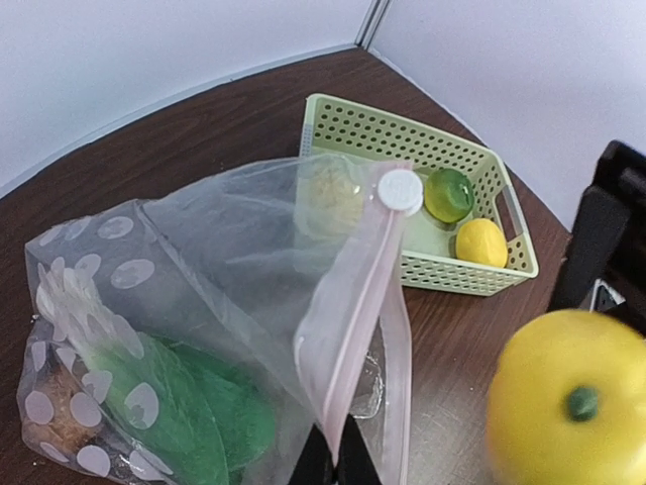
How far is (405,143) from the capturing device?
443 millimetres

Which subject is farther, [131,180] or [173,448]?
[131,180]

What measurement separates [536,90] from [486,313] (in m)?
0.447

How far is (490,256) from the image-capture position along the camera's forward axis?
38.1 cm

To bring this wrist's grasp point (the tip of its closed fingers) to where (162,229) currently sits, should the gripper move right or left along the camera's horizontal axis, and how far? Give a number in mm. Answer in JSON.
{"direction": "left", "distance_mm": 161}

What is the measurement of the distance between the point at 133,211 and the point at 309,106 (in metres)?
0.224

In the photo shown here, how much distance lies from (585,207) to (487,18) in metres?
0.627

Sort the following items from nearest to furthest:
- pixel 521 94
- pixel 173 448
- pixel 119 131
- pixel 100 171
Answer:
pixel 173 448
pixel 100 171
pixel 119 131
pixel 521 94

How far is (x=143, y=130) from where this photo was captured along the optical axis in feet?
1.264

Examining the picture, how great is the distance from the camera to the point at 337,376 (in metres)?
0.083

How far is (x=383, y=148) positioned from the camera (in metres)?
0.452

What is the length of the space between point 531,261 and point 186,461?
1.337 feet

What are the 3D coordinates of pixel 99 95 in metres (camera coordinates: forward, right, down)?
(0.341, -0.303, -0.206)

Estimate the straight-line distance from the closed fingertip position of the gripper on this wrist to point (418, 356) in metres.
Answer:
0.281

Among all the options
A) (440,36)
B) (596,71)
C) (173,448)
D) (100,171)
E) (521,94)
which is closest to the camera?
(173,448)

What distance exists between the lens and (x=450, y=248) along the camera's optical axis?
43.7 centimetres

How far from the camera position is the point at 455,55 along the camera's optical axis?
58.8 centimetres

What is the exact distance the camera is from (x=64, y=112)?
0.313m

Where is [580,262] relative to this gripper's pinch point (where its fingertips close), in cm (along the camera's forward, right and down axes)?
(0.5, 8.7, -5.0)

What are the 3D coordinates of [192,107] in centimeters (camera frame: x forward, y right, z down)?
(42.8, -19.8, -20.7)

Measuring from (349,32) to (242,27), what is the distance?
30.2 centimetres

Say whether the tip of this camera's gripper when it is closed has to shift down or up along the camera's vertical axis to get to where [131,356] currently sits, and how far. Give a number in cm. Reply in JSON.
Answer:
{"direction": "down", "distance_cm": 2.6}

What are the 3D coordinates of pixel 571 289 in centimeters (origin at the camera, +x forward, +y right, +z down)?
(10.0, 8.5, 1.3)

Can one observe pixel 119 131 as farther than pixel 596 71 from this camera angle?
No

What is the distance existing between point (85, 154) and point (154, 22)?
0.622ft

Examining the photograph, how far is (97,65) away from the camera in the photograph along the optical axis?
0.307m

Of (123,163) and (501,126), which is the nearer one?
(123,163)
